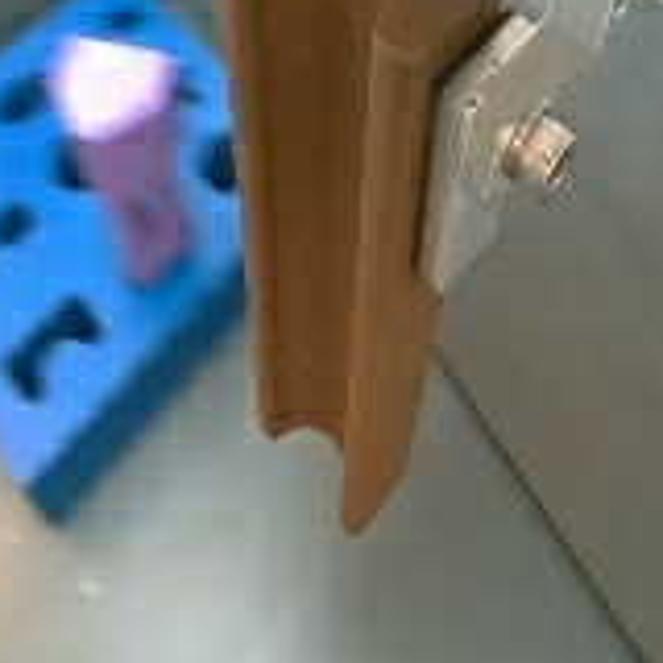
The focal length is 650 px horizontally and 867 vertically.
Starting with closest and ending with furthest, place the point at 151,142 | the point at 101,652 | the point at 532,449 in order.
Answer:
the point at 151,142 < the point at 101,652 < the point at 532,449

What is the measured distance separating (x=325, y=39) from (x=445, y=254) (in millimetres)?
40

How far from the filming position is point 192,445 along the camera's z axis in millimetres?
400

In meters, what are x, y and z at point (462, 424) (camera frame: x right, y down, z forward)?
(0.082, 0.043, 0.407)

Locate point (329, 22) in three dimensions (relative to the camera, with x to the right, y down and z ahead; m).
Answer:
(0.000, -0.045, 0.123)

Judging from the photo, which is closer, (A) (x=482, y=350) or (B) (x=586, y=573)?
(B) (x=586, y=573)

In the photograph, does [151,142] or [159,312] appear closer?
[151,142]

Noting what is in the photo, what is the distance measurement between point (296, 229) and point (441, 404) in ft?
0.871

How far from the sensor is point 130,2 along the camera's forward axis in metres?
0.484

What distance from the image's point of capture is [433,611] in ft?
1.194

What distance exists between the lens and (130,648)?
35.5cm

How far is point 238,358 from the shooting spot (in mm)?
423

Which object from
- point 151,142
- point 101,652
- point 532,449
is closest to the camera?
point 151,142

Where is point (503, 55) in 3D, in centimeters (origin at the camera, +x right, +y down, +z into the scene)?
(2.8, -3.3, 10.1)

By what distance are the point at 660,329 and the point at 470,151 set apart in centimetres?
27.6

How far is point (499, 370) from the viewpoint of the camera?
393 mm

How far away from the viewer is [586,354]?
14.16 inches

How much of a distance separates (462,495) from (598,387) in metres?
0.092

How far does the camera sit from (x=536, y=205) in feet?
1.227

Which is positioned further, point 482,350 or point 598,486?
point 482,350

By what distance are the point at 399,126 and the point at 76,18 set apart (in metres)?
0.452

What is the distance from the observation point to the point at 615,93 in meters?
0.345

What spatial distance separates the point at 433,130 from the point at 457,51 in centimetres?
1.1
